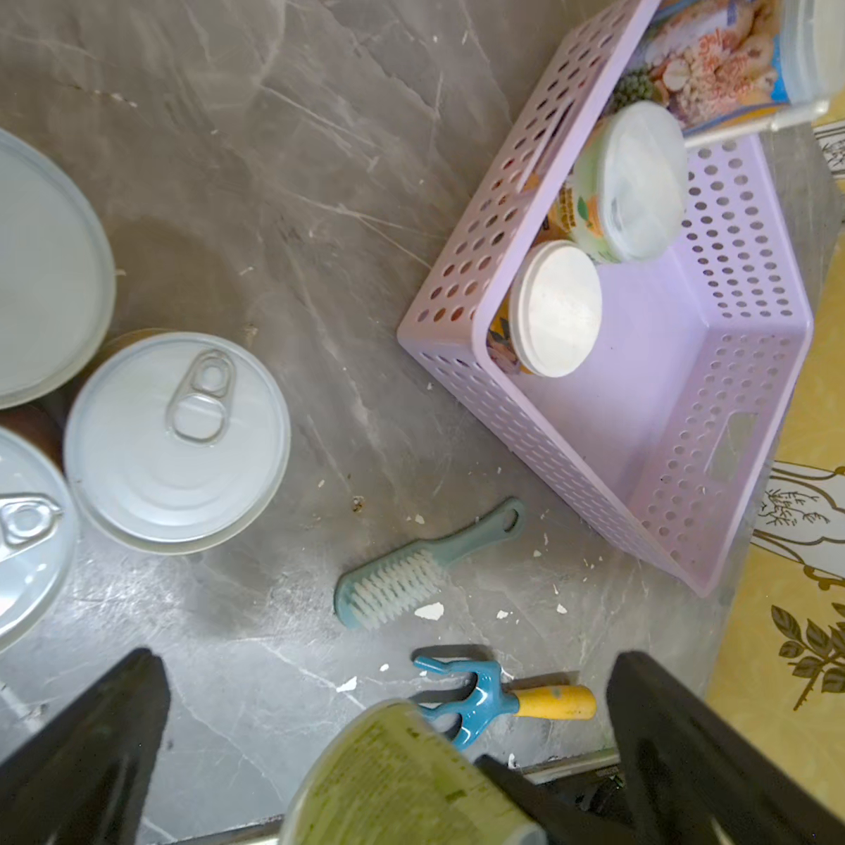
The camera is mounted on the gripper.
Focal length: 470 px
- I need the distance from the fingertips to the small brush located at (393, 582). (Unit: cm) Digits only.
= 20.2
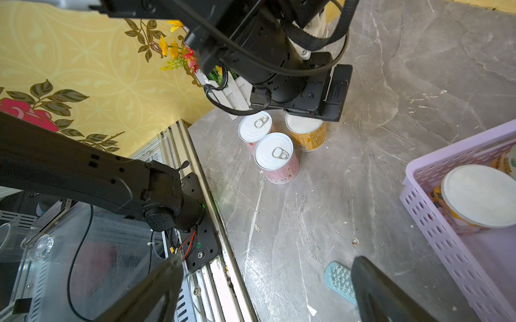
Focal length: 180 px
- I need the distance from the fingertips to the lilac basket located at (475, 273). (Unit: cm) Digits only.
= 22.5
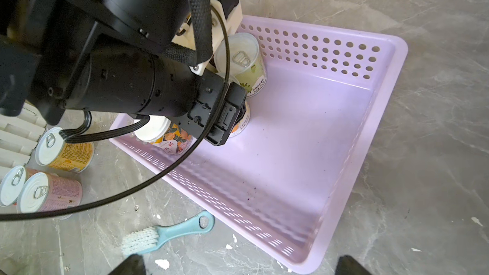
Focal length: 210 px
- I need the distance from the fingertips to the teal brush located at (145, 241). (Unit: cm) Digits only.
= 28.0
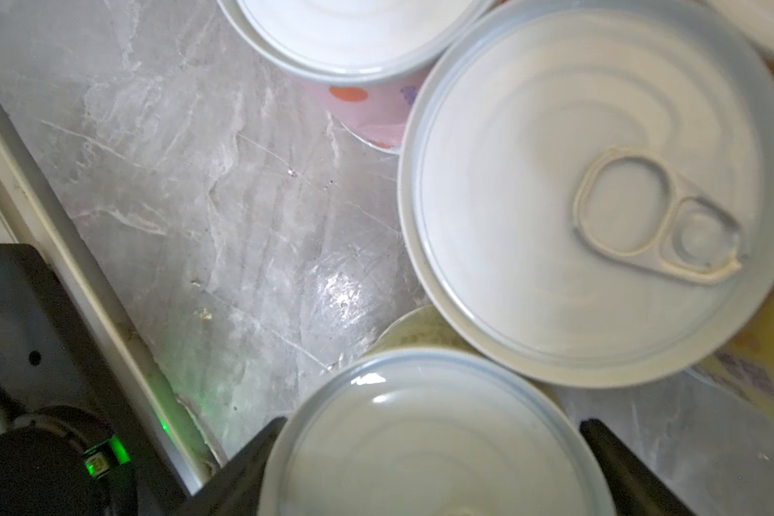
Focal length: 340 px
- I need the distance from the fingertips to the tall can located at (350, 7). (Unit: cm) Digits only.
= 10.2
